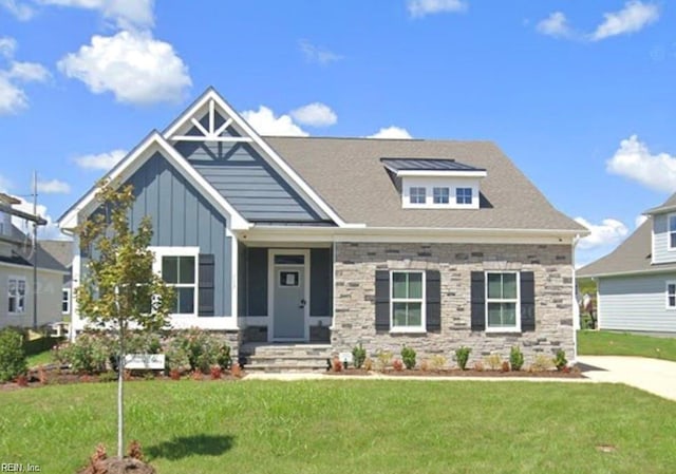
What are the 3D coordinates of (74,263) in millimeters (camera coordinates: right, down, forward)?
(-5730, 574, 15789)

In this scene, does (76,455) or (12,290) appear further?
(12,290)

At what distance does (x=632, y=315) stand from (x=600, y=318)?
278 centimetres

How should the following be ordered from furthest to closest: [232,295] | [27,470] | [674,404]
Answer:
[232,295], [674,404], [27,470]

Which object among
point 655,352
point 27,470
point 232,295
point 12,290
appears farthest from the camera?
point 12,290

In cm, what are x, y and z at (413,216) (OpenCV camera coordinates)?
(185, -49, 1777)

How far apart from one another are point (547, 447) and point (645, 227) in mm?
28774

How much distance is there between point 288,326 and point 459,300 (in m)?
4.59

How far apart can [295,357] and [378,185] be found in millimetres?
5498

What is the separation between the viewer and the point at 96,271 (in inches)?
320

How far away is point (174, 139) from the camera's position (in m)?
17.5

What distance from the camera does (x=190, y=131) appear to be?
1786cm

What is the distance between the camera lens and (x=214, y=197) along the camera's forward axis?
16.0 metres

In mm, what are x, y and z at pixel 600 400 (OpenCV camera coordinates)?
(4383, 2734, 12125)

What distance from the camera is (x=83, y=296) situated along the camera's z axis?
815cm

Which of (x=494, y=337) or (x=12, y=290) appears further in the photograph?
(x=12, y=290)

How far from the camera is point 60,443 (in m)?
8.89

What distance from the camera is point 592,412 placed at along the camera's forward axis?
1114 cm

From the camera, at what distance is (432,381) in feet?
46.4

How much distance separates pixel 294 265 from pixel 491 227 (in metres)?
5.16

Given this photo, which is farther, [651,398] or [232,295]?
[232,295]

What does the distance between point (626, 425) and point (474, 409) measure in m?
2.17

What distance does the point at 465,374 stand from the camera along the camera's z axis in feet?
52.6
